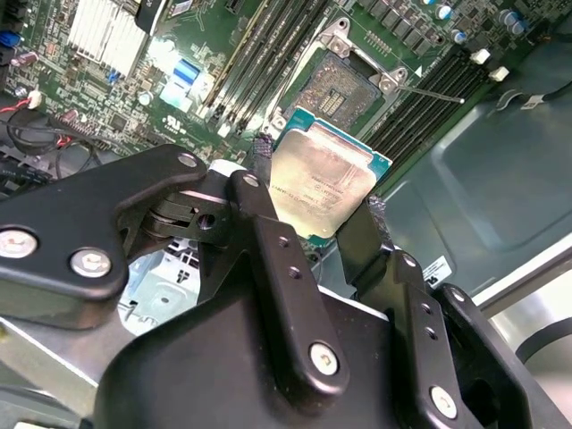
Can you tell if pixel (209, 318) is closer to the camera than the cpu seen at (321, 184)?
yes

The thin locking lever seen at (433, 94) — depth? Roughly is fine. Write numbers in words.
twenty-seven centimetres

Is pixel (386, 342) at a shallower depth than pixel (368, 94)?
yes

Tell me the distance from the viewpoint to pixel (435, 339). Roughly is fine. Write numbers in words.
nine centimetres

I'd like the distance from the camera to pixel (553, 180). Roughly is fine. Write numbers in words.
nineteen centimetres

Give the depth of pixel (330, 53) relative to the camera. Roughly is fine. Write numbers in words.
twenty-five centimetres

